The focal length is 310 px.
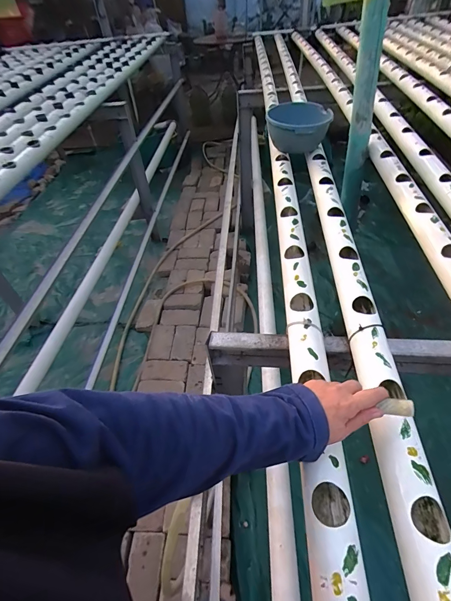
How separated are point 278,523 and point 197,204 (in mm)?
2257

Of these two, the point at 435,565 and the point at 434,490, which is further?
the point at 434,490

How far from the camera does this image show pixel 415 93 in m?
1.30

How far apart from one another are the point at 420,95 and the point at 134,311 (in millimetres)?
1725

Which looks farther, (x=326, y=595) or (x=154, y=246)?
(x=154, y=246)

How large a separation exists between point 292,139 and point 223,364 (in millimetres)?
726

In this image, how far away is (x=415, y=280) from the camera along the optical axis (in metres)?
1.82

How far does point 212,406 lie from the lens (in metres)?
0.34

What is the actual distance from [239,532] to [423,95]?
1842mm

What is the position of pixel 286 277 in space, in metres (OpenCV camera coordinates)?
(0.127, -0.047, 0.636)

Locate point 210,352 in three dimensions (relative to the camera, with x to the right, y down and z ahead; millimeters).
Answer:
(-32, 112, 665)

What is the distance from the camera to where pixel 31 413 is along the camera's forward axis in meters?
0.23

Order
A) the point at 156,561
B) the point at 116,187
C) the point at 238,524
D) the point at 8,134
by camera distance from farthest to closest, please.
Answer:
the point at 116,187
the point at 8,134
the point at 238,524
the point at 156,561

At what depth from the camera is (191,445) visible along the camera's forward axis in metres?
0.31

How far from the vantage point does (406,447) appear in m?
0.40

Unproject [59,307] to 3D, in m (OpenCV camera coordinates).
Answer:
(-1.041, 0.043, 1.936)

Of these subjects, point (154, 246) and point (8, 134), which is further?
point (154, 246)

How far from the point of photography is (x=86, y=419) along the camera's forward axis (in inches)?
9.94

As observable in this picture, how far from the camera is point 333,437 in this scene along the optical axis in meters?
0.39

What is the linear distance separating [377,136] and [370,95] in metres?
0.15

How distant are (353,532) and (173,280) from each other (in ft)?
5.63

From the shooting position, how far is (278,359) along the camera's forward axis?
0.65 meters

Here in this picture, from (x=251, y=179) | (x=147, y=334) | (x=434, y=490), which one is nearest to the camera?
(x=434, y=490)
